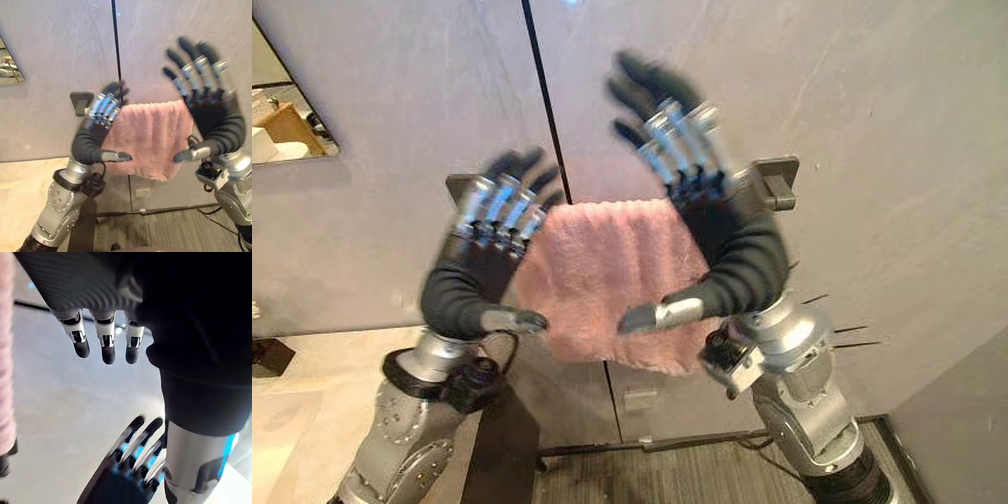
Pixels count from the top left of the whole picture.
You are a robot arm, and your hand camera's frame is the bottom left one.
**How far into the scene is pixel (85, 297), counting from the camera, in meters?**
0.067 m

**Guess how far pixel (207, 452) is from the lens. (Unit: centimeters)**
5.7 cm

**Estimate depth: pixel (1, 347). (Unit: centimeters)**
11.4 cm

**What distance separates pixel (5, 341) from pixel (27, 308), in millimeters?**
59 mm

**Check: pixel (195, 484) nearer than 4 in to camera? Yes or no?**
Yes

